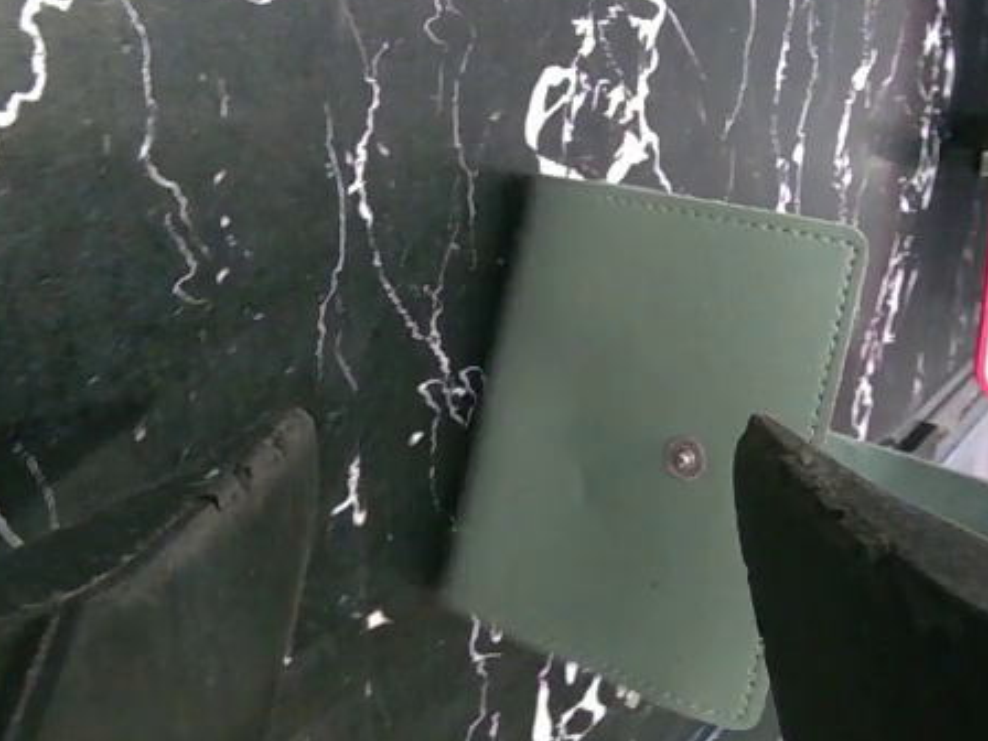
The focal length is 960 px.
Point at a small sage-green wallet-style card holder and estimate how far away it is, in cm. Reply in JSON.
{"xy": [680, 307], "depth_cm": 19.9}
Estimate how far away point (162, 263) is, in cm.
15.3
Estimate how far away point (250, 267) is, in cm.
16.7
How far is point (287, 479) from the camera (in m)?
0.132
